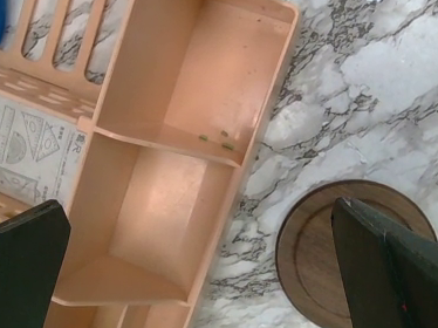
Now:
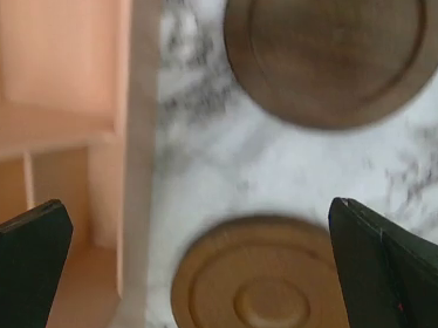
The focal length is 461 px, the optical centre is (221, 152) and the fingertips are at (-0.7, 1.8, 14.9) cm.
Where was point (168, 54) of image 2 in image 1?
[230, 246]
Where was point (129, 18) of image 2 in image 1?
[222, 227]
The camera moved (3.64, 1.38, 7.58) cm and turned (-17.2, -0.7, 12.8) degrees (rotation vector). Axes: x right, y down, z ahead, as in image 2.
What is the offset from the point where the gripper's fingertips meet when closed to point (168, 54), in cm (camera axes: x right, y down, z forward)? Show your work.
Match in image 1: (230, 246)
Lens distortion: small
Corrected for the turn = (230, 246) rotated by (17.2, 0.7, -12.8) degrees = (240, 102)
Parallax in x = 240 - 168 = 72 px
Pixels from centre = 240 - 221 = 19 px
Depth = (focal length · move right - pixels from centre · move ahead) / parallax = (461 · 3.64 - 19 · 7.58) / 72 = (1678.04 - 144.02) / 72 = 1534.02 / 72 = 21.3 cm
Right of the camera = (x - centre x) · depth / focal length = (168 - 221) · 21.3 / 461 = -2.4 cm
Down from the camera = (y - centre y) · depth / focal length = (54 - 152) · 21.3 / 461 = -4.5 cm
From the fingertips = (right, down, depth) - fingertips = (-2.4, -4.5, 21.3) - (-0.7, 1.8, 14.9) = (-1.7, -6.3, 6.4) cm
Would closing now pinch that exact spot? no
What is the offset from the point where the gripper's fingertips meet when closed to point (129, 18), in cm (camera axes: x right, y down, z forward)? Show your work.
Match in image 1: (222, 227)
Lens distortion: small
Corrected for the turn = (222, 227) rotated by (17.2, 0.7, -12.8) degrees = (229, 86)
Parallax in x = 229 - 129 = 100 px
Pixels from centre = 229 - 221 = 8 px
Depth = (focal length · move right - pixels from centre · move ahead) / parallax = (461 · 3.64 - 8 · 7.58) / 100 = (1678.04 - 60.64) / 100 = 1617.4 / 100 = 16.2 cm
Right of the camera = (x - centre x) · depth / focal length = (129 - 221) · 16.2 / 461 = -3.2 cm
Down from the camera = (y - centre y) · depth / focal length = (18 - 152) · 16.2 / 461 = -4.7 cm
From the fingertips = (right, down, depth) - fingertips = (-3.2, -4.7, 16.2) - (-0.7, 1.8, 14.9) = (-2.5, -6.5, 1.3) cm
Would closing now pinch that exact spot? no
